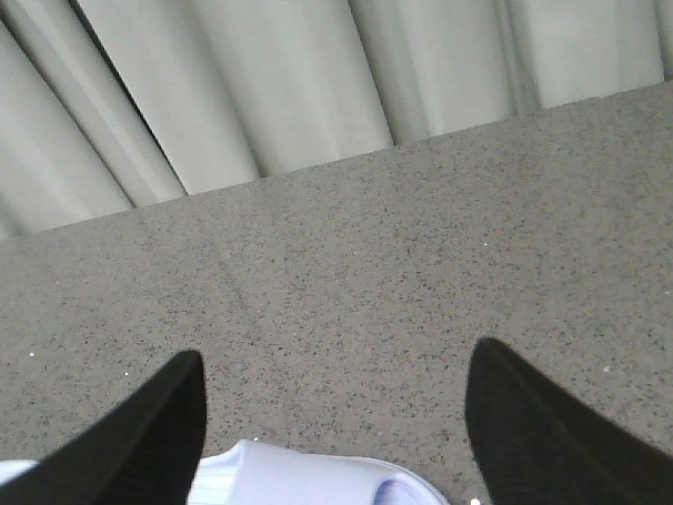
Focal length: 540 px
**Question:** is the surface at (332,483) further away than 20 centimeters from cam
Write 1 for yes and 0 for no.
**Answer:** 1

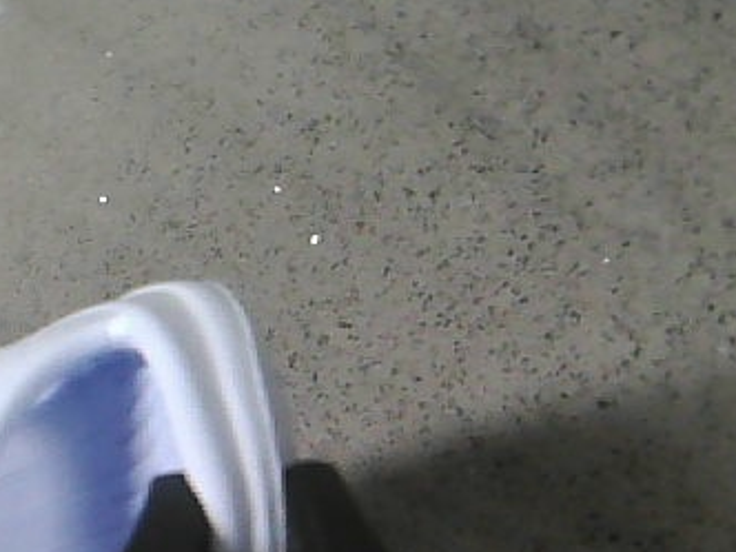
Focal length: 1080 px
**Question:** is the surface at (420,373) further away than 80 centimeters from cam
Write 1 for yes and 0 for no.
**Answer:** 0

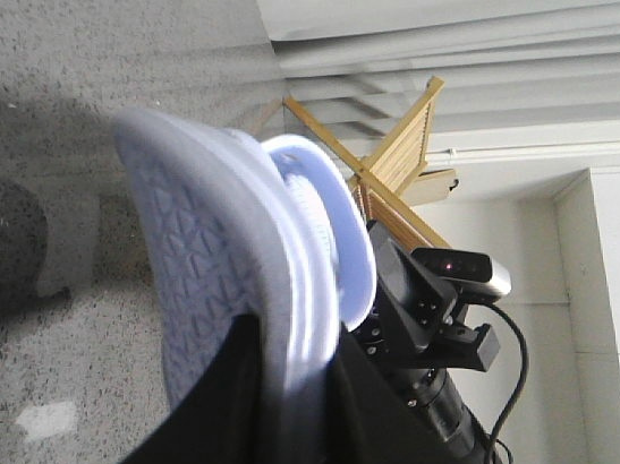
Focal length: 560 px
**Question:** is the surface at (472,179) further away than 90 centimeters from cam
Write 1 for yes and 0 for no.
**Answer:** 1

